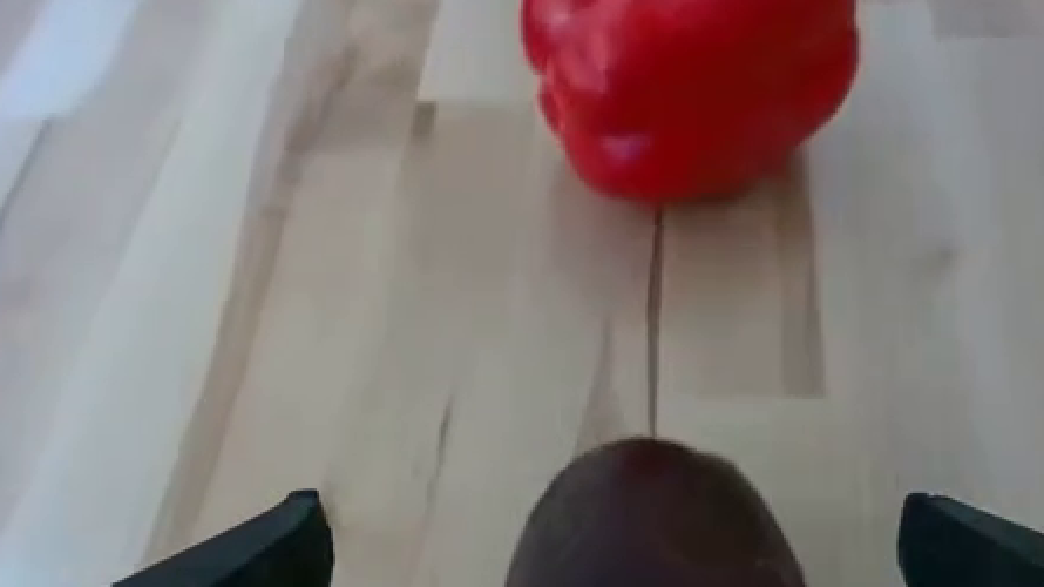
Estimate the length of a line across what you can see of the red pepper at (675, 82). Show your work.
True span: about 8.3 cm
Endpoints: (540, 82), (852, 82)
Span in pixels = 852 - 540 = 312 px
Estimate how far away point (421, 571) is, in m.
0.188
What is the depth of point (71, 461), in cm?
21.5
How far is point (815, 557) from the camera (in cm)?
17.8
